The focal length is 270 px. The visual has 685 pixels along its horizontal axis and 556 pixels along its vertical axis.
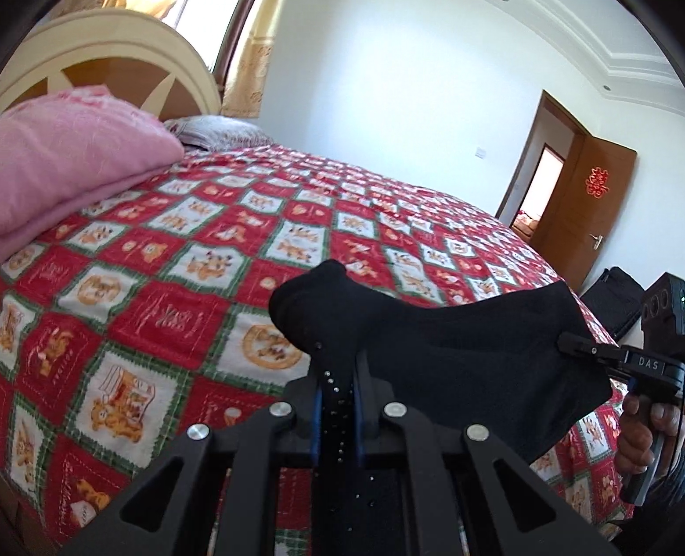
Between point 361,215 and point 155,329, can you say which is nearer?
point 155,329

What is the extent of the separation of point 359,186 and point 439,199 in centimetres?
61.9

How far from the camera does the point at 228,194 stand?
48.9 cm

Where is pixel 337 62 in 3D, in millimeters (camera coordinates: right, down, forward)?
(-28, -1806, 1705)

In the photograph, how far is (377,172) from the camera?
87.66 inches

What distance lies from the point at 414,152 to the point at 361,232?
1.995 metres

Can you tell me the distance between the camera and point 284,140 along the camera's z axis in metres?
2.076

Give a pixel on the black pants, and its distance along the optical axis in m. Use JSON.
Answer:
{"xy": [456, 341], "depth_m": 0.172}

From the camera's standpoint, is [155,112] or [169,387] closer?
[169,387]

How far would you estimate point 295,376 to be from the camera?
202 mm

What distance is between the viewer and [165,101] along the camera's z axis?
0.782 metres

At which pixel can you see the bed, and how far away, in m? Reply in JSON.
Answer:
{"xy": [214, 262], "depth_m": 0.290}

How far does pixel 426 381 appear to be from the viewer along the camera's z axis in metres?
0.138

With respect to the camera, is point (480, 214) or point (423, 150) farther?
point (423, 150)

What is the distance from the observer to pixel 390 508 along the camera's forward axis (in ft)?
0.254

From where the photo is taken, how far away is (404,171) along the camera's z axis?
87.09 inches

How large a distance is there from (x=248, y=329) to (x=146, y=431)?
0.128 m

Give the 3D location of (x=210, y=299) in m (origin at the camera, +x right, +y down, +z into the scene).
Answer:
(-0.129, 0.020, 0.240)

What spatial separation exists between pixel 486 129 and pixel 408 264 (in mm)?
2342
